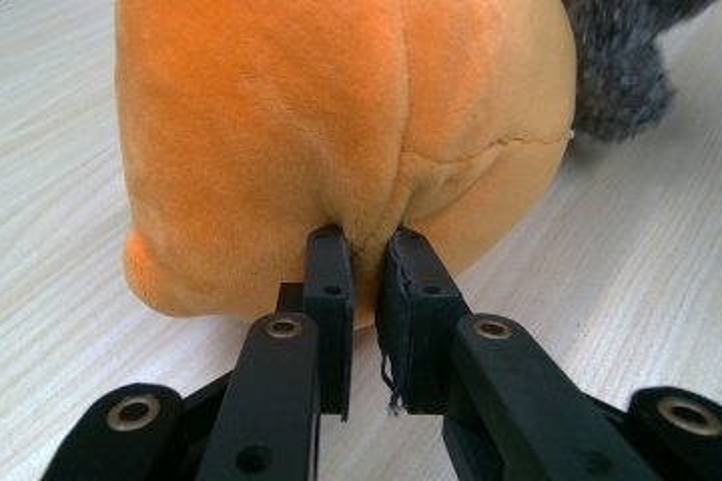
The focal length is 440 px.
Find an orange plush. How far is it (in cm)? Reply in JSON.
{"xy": [366, 115], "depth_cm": 9.9}
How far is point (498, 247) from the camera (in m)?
0.168
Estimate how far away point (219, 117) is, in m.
0.105
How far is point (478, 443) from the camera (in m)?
0.068
